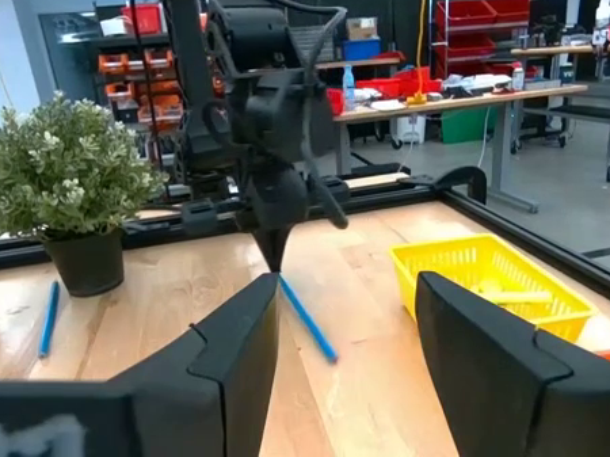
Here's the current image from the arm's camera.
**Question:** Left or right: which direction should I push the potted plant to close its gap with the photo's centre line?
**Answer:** right

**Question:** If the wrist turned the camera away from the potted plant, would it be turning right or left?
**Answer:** right

